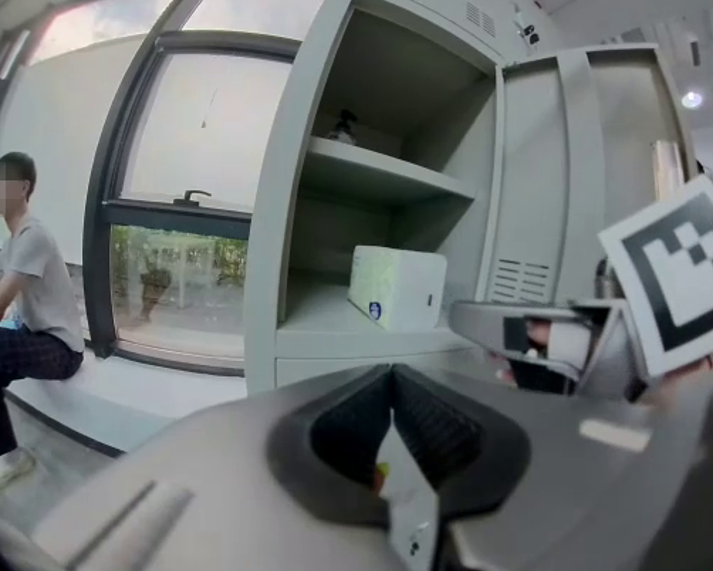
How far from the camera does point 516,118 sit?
0.195 meters

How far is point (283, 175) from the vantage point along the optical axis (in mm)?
169

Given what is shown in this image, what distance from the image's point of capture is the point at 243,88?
2.111ft

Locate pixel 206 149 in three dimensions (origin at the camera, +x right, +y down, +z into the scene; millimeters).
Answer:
(-623, -520, 683)

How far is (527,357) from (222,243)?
3.409 feet

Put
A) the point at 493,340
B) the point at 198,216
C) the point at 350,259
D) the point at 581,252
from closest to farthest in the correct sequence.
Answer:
the point at 493,340 < the point at 581,252 < the point at 350,259 < the point at 198,216

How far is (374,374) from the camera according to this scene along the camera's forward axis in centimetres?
10.1

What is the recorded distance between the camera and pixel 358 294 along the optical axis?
297 millimetres

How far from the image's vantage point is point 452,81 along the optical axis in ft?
0.857

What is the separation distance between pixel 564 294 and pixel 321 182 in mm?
415

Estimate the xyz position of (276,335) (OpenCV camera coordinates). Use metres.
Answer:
(-0.075, 0.048, 0.199)

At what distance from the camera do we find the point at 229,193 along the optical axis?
75.6 cm

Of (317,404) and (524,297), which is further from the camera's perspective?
(524,297)

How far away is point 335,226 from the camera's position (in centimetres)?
56.2

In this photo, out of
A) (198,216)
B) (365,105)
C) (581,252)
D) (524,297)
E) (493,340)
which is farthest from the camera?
(198,216)

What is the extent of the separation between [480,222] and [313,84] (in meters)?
0.277

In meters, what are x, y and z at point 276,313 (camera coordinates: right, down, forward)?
(-0.073, 0.026, 0.194)

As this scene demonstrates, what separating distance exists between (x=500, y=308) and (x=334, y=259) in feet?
1.665

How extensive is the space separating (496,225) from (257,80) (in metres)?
1.087

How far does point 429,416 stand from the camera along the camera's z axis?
8.0 cm

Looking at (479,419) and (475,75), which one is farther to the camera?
(475,75)

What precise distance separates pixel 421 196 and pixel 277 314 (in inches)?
12.42

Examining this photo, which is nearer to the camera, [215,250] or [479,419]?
[479,419]
